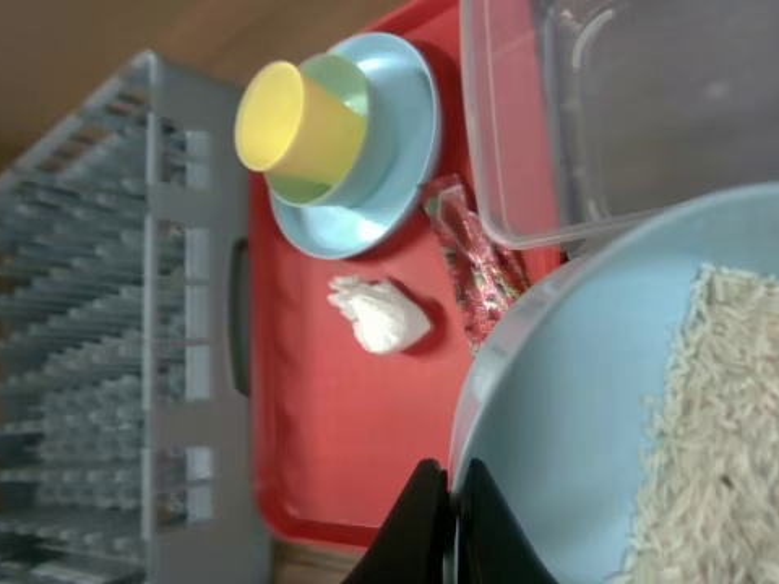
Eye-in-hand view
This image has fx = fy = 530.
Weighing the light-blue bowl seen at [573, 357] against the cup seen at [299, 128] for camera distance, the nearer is the light-blue bowl.
